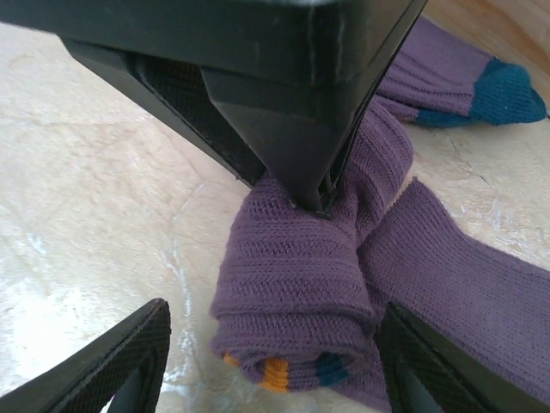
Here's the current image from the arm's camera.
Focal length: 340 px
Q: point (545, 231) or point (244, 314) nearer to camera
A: Point (244, 314)
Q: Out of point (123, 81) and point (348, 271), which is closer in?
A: Point (123, 81)
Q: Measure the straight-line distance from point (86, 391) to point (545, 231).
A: 7 inches
